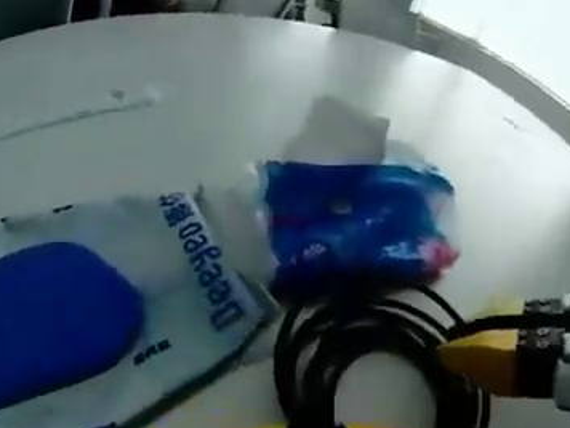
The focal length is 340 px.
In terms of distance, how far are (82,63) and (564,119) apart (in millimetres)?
1982

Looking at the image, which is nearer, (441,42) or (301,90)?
(301,90)

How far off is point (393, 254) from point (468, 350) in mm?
71

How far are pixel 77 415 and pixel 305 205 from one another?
15.4cm

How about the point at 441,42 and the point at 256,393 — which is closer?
the point at 256,393

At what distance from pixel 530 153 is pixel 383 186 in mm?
415

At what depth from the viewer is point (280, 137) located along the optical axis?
11.31 inches

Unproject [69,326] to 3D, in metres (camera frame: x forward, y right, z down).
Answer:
(0.127, -0.101, 0.046)

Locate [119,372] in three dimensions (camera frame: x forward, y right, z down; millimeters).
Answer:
(123, -74, 64)

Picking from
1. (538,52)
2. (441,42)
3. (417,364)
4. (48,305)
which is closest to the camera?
(48,305)

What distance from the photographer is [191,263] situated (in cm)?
16.7

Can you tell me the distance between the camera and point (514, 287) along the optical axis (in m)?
0.203

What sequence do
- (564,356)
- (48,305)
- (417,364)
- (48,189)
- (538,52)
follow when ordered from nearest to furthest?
(564,356), (48,305), (417,364), (48,189), (538,52)

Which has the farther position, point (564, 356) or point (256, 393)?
point (256, 393)

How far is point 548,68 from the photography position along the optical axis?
4.422 ft

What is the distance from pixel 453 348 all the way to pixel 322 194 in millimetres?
106

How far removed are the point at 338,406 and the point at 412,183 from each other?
138mm

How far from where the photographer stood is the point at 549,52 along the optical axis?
1.299 m

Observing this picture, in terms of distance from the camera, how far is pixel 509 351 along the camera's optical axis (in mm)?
109

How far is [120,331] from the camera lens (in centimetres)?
13.3

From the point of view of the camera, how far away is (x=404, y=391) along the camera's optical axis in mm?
139

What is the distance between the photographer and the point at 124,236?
0.172m

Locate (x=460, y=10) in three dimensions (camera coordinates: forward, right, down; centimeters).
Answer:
(173.1, 106.6, -140.6)
